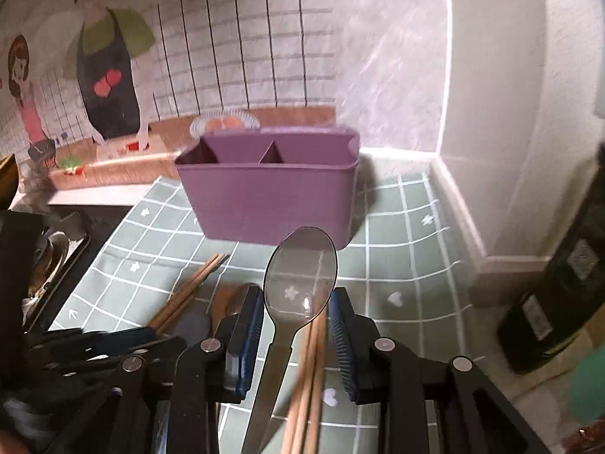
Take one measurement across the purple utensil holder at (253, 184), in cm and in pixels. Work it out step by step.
True size: about 13.2 cm
Edges: (261, 242), (269, 128)
Apparent size = sqrt((269 - 261)^2 + (242 - 128)^2) = 114 px
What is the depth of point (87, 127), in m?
0.398
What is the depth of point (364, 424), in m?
0.149
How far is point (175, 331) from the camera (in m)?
0.221
